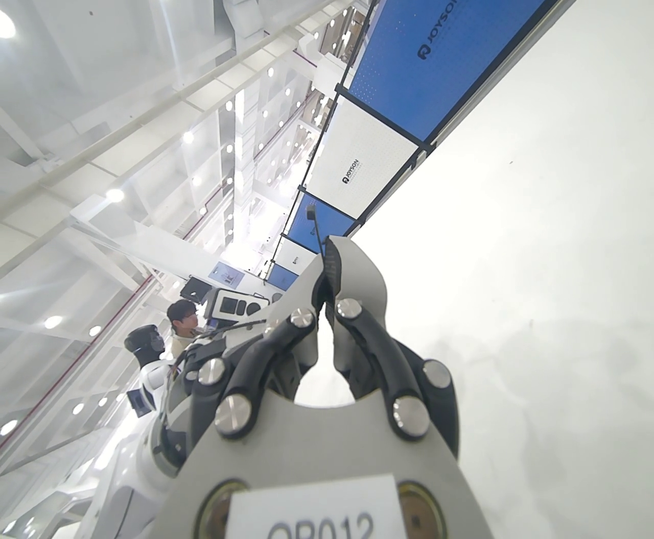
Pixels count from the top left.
Which object, the surface at 435,107 or the surface at 360,211, has more distance to the camera?
the surface at 360,211

What depth does the camera see the surface at 480,76 at?
1.8 m

I want the one farther from the camera, the surface at 507,432 or the surface at 242,222.
the surface at 242,222

In this picture, how far from the camera is the surface at 85,388?
7.0 m

Is the surface at 545,416 nearer than 0.076 m to the camera or not?
no

